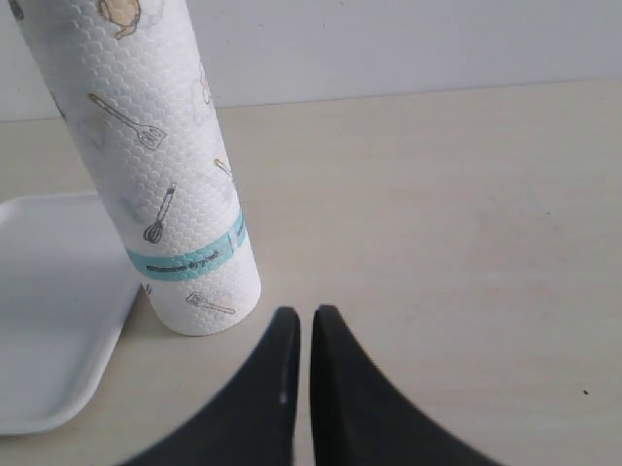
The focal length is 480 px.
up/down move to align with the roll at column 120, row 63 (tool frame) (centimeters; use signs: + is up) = 5.9
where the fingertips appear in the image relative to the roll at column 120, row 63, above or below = below
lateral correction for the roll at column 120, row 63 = left
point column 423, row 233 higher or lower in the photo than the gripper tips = higher
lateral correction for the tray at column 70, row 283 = left
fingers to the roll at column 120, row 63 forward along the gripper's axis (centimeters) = 13.6
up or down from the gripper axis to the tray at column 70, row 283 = down
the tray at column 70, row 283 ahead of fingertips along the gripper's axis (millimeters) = 257
